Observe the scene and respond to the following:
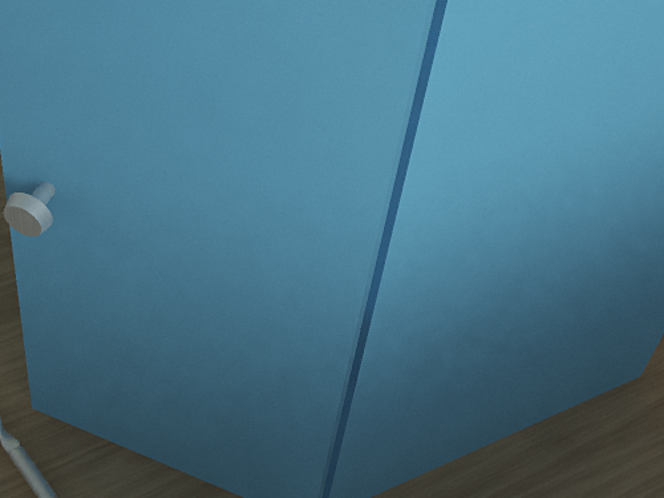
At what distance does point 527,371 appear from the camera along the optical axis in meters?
0.933

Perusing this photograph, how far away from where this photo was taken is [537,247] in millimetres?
791

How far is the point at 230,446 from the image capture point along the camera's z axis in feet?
2.975

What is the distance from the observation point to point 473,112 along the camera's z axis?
64.3 cm

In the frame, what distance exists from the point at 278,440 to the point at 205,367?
0.246 feet

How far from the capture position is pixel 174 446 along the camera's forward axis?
3.078ft

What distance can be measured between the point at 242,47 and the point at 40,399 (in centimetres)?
43.3

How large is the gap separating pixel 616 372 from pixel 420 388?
9.07 inches

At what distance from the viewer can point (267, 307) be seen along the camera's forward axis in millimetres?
768

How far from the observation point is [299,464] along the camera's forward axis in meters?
0.888

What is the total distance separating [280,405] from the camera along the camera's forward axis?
2.763ft

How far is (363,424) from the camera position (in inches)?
33.95

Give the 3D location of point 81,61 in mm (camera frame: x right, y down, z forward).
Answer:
(-126, -94, 672)

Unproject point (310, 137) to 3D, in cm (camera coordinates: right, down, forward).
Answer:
(-1.1, -5.4, 64.7)

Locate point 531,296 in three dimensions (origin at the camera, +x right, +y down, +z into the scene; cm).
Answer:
(12.7, 3.0, 84.1)
